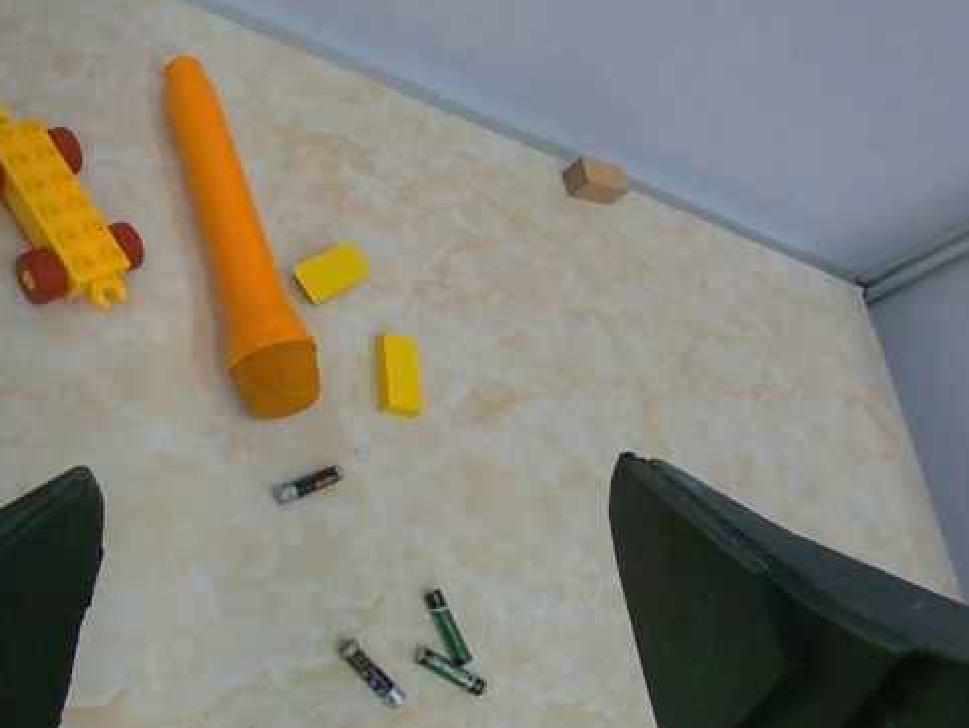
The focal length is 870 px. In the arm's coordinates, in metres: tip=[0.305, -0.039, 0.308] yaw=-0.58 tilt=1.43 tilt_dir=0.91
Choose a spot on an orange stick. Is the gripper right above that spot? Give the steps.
Orange stick: at (236, 278)
Where the gripper would land: (26, 720)
Gap right in the image ≈ 0.061 m
Gap up in the image ≈ 0.229 m
Image right, in the arm's axes = (cos(yaw), sin(yaw)) = (cos(-0.58), sin(-0.58)) = (0.836, -0.548)
Image up, in the arm's axes = (-sin(yaw), cos(yaw)) = (0.548, 0.836)
Move = gap right * image right + gap up * image up = 0.061 * (0.836, -0.548) + 0.229 * (0.548, 0.836) = (0.176, 0.158) m
Goal = tip + move = (0.305, -0.039) + (0.176, 0.158) = (0.481, 0.119) m
Distance to move = sqrt(0.176^2 + 0.158^2) = 0.237 m
Lined up (within 0.02 m)? 0.237 >= 0.02, so no
